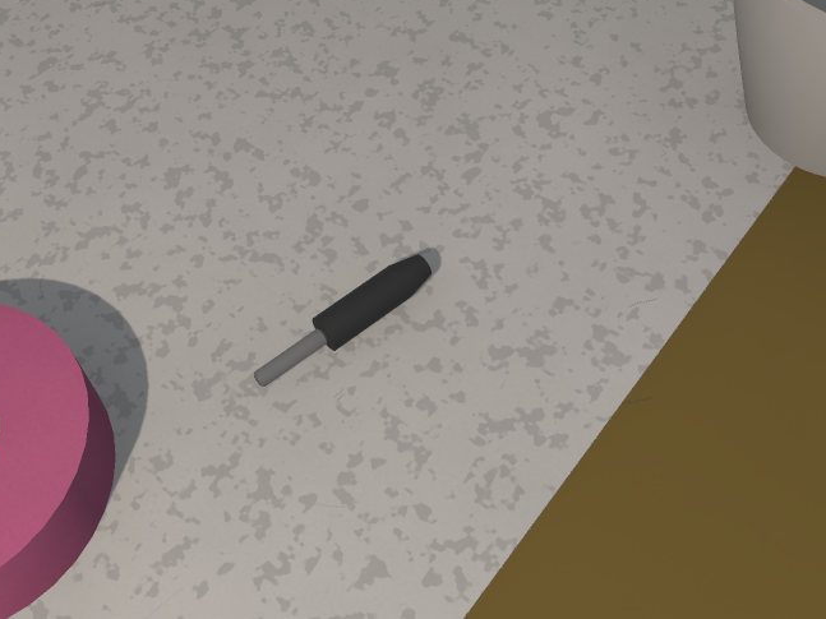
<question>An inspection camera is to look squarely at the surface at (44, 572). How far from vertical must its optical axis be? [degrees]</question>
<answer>90°</answer>
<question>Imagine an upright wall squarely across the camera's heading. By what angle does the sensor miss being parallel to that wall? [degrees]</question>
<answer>57°</answer>
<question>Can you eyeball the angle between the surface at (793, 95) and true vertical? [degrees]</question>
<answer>13°</answer>
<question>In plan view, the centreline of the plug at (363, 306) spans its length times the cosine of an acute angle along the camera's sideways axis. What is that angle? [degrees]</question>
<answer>39°</answer>
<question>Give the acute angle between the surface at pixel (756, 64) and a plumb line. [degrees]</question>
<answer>14°</answer>
